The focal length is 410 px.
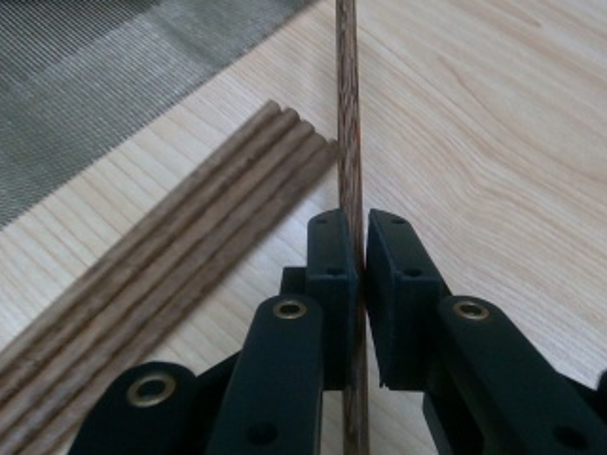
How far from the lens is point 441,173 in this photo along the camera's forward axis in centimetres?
16.2

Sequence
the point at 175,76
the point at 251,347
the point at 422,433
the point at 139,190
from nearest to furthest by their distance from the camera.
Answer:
the point at 251,347, the point at 422,433, the point at 139,190, the point at 175,76

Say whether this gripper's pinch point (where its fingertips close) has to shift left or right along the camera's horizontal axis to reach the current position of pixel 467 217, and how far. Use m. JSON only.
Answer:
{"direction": "right", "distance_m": 0.050}

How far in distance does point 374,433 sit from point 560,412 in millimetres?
76

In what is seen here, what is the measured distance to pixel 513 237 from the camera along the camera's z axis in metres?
0.152

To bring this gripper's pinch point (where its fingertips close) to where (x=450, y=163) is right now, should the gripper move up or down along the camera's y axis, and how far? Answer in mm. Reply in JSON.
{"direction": "up", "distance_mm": 32}

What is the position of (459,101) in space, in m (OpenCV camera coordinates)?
(0.069, -0.055, 0.178)

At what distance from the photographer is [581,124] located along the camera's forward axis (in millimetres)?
178

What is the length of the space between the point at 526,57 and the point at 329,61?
0.096 metres

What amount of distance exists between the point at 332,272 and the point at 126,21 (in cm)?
16.8

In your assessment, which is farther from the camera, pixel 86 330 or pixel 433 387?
pixel 86 330

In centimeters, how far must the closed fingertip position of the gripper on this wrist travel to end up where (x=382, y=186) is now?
5.4

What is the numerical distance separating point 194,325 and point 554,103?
0.179 meters

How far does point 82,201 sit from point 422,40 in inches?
6.38

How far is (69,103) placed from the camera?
164 millimetres

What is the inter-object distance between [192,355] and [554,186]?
151 mm

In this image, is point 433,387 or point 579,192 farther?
point 579,192

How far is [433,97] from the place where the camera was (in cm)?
17.8

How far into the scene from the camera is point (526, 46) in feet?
0.644

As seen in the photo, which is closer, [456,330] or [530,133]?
[456,330]

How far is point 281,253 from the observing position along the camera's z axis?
5.64 inches

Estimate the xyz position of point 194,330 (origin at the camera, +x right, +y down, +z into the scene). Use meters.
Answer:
(-0.034, 0.033, 0.130)

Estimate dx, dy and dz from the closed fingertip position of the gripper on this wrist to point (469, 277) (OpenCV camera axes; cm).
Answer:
(4.7, 1.1, 3.2)

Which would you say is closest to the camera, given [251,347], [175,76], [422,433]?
[251,347]

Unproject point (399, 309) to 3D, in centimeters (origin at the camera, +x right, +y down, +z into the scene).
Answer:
(1.8, 1.5, 7.5)

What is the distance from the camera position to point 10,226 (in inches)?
5.56

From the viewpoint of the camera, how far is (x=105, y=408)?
0.180 ft
